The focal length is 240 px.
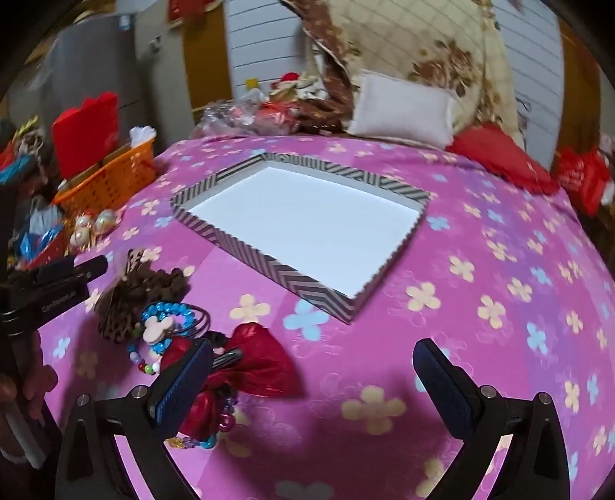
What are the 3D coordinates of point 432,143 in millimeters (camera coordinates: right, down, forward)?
(447, -476, 687)

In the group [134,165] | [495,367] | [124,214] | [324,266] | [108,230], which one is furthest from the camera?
[134,165]

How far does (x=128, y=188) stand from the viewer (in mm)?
451

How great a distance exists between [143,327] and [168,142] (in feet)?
5.736

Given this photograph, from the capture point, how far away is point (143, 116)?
0.911m

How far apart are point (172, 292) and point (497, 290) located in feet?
1.186

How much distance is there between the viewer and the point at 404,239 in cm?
24.6

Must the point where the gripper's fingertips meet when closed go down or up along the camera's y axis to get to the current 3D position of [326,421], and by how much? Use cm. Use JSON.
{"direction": "down", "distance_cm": 6.7}

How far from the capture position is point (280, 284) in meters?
0.235

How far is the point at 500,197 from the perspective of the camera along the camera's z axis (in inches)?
14.83

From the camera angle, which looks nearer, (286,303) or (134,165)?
(286,303)

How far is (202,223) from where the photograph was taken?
265mm

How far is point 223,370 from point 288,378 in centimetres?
4.2

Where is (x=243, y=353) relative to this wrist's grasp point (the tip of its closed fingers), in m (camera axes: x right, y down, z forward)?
(-0.043, 0.014, 0.012)

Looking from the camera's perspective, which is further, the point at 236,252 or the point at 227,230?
the point at 227,230

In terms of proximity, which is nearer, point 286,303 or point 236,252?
point 286,303

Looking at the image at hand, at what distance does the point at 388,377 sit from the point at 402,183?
0.267m

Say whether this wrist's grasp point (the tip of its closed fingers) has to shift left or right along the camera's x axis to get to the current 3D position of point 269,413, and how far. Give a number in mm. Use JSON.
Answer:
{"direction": "left", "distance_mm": 30}

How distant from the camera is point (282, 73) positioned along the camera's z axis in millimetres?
868

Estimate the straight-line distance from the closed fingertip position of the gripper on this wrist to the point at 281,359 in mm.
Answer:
29

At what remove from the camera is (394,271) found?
240mm

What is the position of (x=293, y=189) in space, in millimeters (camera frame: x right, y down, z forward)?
(-27, -138, 374)

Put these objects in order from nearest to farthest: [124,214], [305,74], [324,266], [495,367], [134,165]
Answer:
[495,367] → [324,266] → [124,214] → [134,165] → [305,74]

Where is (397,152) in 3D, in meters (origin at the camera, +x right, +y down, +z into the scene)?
(0.220, -0.303, 0.509)

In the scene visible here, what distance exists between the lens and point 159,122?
1.199 metres

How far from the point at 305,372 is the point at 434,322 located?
0.124m

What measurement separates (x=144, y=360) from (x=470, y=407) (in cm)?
24.4
